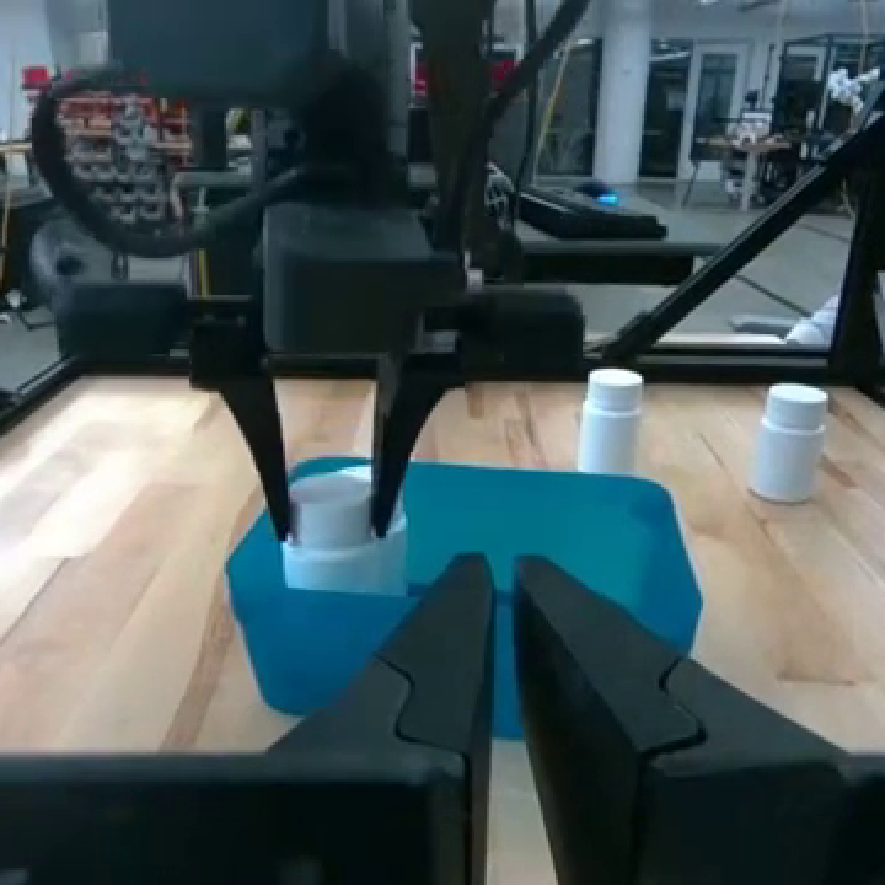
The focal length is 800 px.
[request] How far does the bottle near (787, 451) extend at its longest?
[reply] Around 7.9 centimeters
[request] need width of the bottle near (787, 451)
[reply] Around 4.3 centimeters
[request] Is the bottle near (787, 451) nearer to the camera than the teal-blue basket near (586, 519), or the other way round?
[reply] The teal-blue basket
